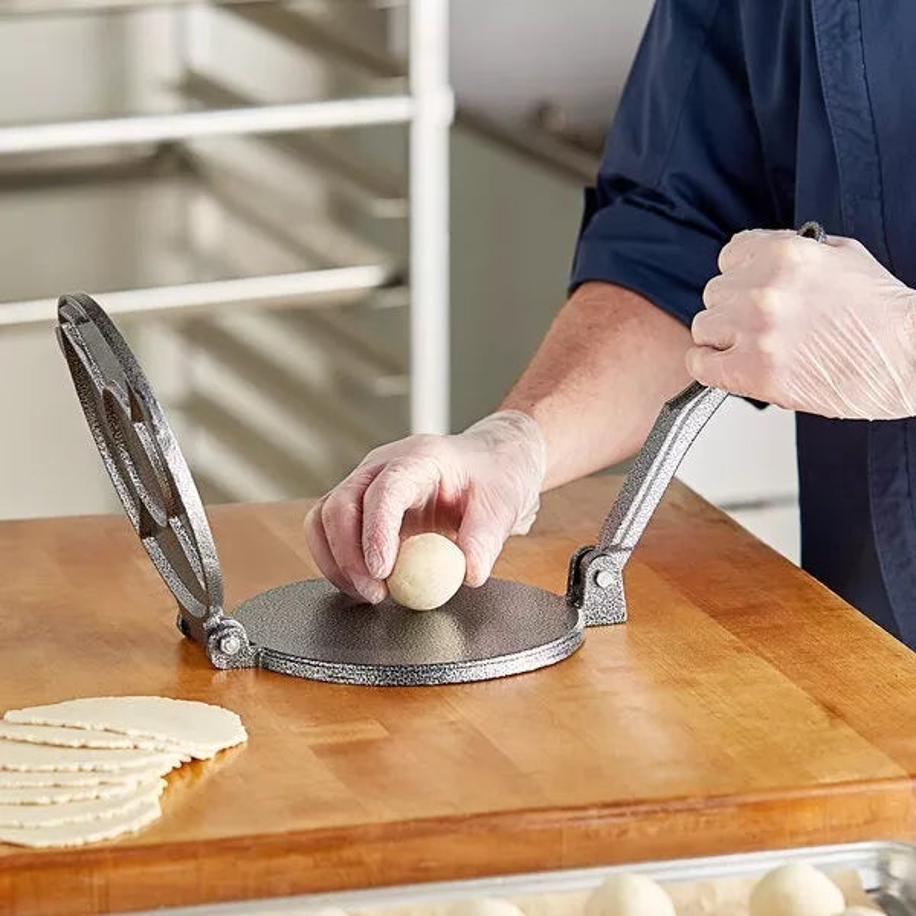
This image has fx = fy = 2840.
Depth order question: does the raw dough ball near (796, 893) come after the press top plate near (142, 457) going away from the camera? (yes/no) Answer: no
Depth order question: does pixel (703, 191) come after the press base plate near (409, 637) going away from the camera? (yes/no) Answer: yes
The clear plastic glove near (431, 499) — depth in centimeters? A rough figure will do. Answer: 164 cm
